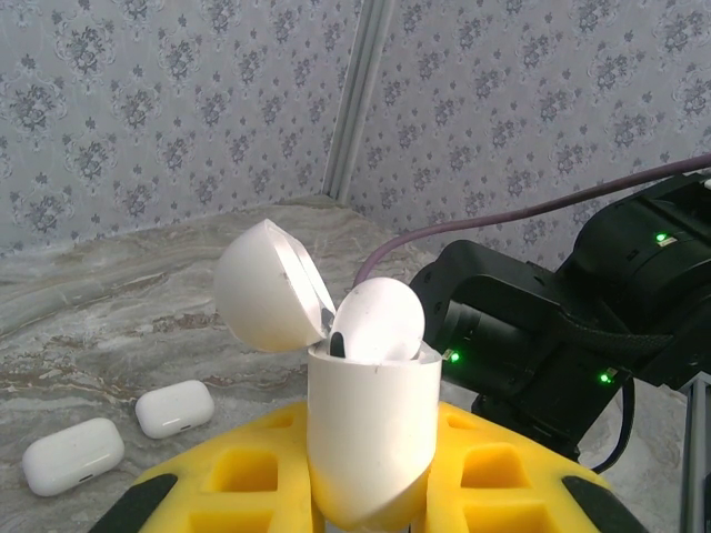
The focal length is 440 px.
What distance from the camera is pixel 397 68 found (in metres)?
0.810

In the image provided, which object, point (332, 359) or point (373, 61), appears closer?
point (332, 359)

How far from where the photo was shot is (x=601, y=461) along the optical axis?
457 millimetres

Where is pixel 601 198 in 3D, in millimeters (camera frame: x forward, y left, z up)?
(649, -373, 103)

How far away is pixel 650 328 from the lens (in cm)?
18.2

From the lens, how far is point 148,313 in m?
0.476

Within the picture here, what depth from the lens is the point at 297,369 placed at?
18.17 inches

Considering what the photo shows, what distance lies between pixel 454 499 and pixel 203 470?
36 millimetres

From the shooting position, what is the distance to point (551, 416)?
21.2 centimetres

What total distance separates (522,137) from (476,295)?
60.6 centimetres

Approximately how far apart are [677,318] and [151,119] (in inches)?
24.00

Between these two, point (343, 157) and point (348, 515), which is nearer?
point (348, 515)

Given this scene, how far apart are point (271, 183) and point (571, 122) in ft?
1.697

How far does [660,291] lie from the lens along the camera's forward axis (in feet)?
0.561

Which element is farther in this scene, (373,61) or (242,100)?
(373,61)

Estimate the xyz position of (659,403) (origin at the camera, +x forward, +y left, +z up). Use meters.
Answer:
(0.571, -0.405, -0.181)

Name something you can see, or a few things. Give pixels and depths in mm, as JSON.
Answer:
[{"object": "open charging case", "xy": [372, 445], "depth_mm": 62}, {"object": "closed white case", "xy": [73, 455], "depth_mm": 307}, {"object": "seated earbud", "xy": [378, 320], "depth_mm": 69}]

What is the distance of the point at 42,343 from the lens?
0.406 metres
